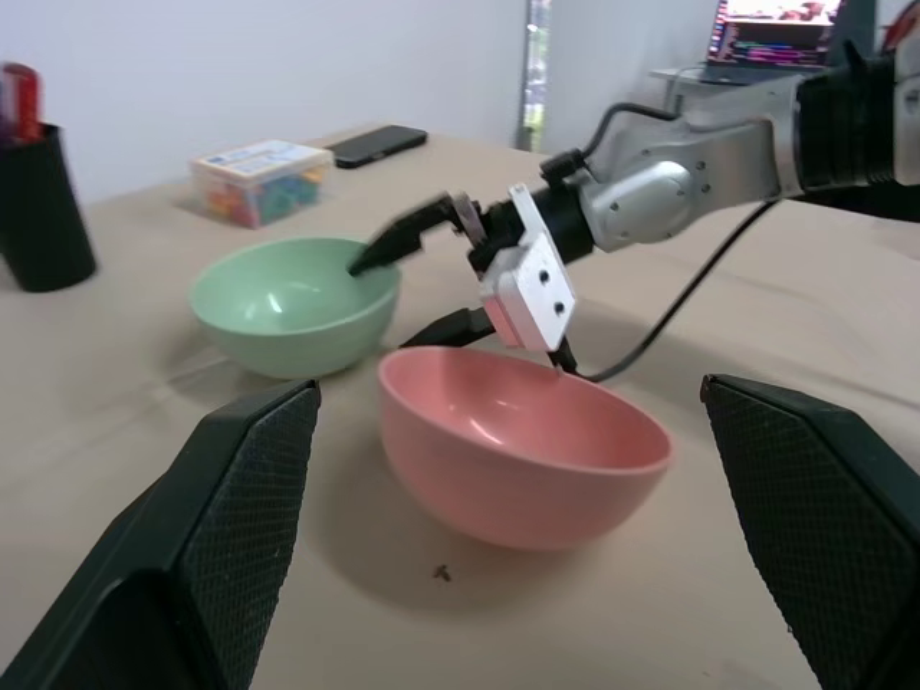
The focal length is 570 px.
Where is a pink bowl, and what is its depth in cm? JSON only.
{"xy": [538, 473], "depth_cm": 20.5}
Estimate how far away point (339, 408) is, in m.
0.355
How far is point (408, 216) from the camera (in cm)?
35.9
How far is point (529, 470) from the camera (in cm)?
20.5
